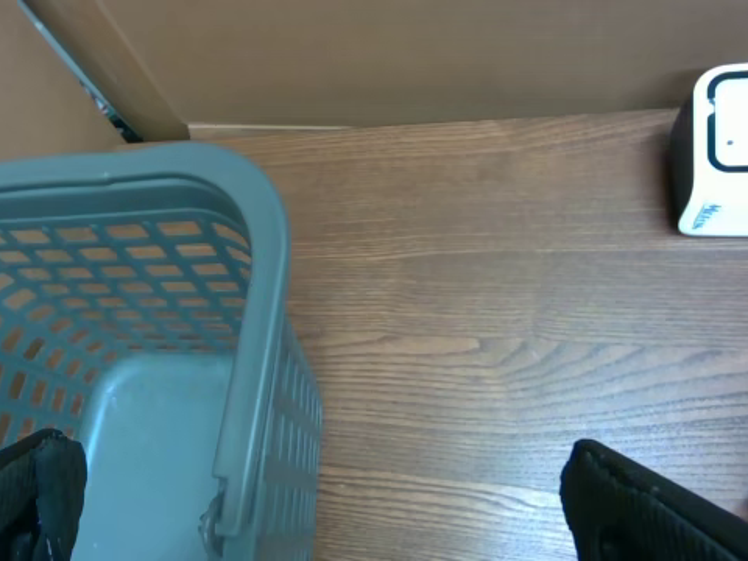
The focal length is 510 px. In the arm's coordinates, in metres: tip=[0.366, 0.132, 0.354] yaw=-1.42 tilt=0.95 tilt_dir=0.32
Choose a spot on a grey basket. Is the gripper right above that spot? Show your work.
Grey basket: pixel (52, 290)
Spot straight below the gripper: (415, 521)
Error right in the image ≈ -0.249 m
Error up in the image ≈ 0.153 m
Image right, in the arm's axes = (cos(yaw), sin(yaw)) = (cos(-1.42), sin(-1.42)) = (0.150, -0.989)
Image up, in the arm's axes = (-sin(yaw), cos(yaw)) = (0.989, 0.150)
Move = error right × image right + error up × image up = -0.249 × (0.150, -0.989) + 0.153 × (0.989, 0.150) = (0.114, 0.269) m
New position = tip + move = (0.366, 0.132) + (0.114, 0.269) = (0.480, 0.401) m
Distance to move = √(0.114² + 0.269²) = 0.292 m
Lined up (within 0.02 m)? 0.292 ≥ 0.02, so no
